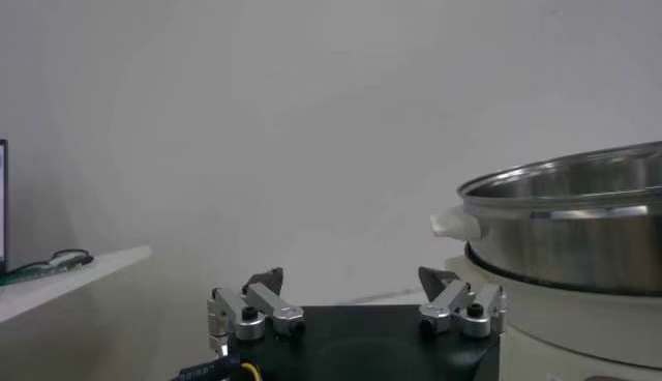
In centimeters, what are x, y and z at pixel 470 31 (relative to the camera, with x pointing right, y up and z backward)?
(24.6, 29.3, -61.1)

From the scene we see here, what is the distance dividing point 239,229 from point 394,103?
0.39 metres

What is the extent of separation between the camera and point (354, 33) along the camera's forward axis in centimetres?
62.7

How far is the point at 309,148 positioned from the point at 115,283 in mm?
504

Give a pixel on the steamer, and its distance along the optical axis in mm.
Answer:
(579, 224), 239 mm

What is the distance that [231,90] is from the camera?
2.154 feet

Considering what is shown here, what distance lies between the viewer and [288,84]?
64.7cm

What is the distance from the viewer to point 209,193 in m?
0.68

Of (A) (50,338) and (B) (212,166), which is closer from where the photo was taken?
(B) (212,166)

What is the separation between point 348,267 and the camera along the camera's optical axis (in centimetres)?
67.8

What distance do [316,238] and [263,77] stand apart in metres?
0.33

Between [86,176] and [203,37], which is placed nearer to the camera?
[203,37]

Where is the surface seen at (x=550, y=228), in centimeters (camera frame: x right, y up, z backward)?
(16.5, -2.6, -25.6)

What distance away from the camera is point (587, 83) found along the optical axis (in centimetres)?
60.4

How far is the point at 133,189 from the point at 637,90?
3.187 ft

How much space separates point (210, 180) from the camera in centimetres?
67.9

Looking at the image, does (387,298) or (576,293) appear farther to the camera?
(387,298)

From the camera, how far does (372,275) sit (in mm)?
677
